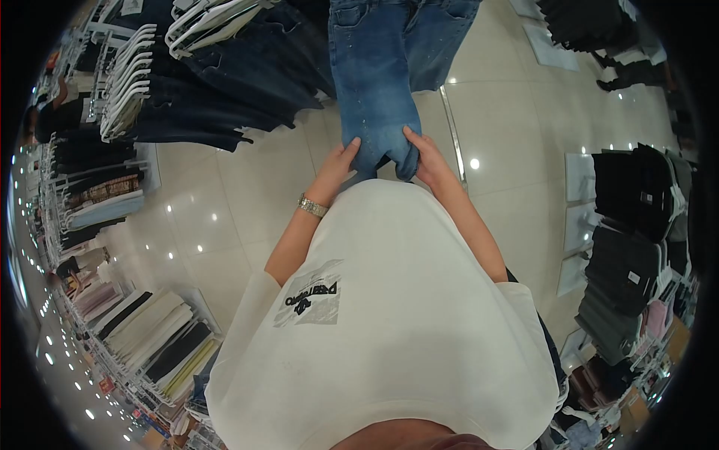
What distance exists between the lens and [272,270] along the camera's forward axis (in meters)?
0.414

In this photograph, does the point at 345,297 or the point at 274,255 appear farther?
the point at 274,255

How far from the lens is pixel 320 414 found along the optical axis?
14.0 centimetres

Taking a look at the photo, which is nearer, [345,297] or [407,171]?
[345,297]

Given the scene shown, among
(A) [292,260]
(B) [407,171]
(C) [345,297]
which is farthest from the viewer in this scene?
(B) [407,171]

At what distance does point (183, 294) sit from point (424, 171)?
2.472 m

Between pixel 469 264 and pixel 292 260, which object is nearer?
pixel 469 264

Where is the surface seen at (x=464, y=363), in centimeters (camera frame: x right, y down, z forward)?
(10.0, 13.4, 16.9)

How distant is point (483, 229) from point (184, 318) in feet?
7.600

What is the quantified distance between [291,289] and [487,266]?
13.84 inches

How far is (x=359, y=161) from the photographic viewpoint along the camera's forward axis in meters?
0.482

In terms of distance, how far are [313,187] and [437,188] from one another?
25.4cm

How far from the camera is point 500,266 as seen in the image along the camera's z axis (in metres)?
0.388

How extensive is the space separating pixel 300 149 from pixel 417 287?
1449 mm

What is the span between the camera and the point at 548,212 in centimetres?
149.0

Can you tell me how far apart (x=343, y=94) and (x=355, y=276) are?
486mm

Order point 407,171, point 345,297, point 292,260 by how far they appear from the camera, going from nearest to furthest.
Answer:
1. point 345,297
2. point 292,260
3. point 407,171

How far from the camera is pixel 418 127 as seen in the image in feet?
1.447

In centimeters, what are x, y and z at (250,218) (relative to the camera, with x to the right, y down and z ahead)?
(-82.6, -2.2, 162.2)

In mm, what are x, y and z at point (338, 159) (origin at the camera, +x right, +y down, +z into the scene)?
(-41, -123, 449)

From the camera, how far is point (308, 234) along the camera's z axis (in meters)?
0.436

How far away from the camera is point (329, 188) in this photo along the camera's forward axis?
0.444m

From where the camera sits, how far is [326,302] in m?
0.225
